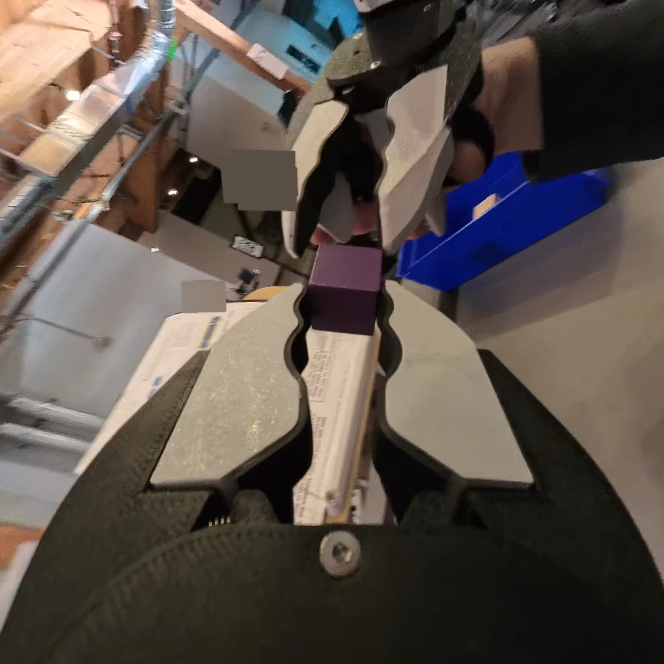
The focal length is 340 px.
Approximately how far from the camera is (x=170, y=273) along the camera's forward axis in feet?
15.342

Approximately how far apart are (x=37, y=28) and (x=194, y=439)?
14.948 ft

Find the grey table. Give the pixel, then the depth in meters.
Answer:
(598, 348), 0.336 meters

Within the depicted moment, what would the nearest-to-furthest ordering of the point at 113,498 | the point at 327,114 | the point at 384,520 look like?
1. the point at 113,498
2. the point at 327,114
3. the point at 384,520

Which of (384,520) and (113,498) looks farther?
(384,520)

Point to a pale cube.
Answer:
(485, 208)

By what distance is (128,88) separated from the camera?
3314 millimetres

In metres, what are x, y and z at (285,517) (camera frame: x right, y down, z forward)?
(-0.045, 0.184, 0.352)

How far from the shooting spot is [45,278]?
12.766 ft

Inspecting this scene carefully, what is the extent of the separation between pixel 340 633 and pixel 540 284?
480 millimetres

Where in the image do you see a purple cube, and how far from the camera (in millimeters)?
[344, 291], 117 millimeters

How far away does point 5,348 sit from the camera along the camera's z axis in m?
3.724

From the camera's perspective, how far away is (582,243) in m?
0.394

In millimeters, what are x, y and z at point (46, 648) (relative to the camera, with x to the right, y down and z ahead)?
(-36, 40, 47)

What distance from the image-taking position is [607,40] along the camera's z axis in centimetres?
18.2

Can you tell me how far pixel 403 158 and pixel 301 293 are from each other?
70 mm

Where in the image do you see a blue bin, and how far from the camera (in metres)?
(510,225), 0.433 metres

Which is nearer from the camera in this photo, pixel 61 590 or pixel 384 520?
pixel 61 590

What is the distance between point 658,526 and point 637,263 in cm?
23.6

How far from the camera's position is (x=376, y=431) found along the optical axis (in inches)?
2.96

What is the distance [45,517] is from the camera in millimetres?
3069
